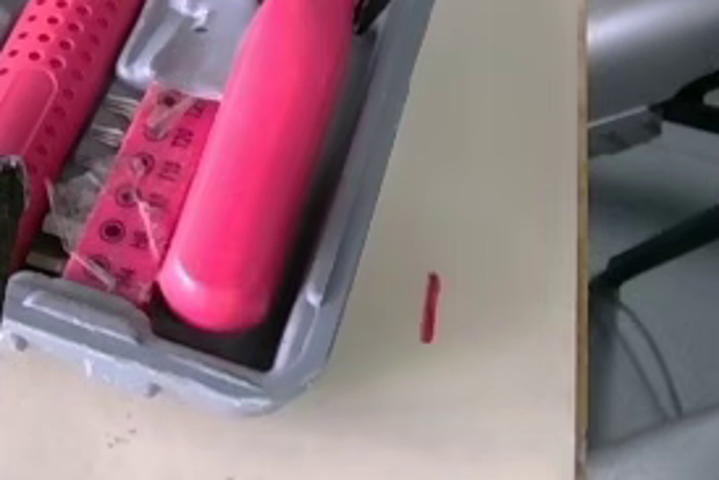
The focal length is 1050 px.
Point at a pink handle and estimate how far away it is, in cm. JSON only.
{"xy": [226, 258], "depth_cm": 17.4}
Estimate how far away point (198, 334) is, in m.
0.178
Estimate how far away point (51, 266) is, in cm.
18.0
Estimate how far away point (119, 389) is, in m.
0.183
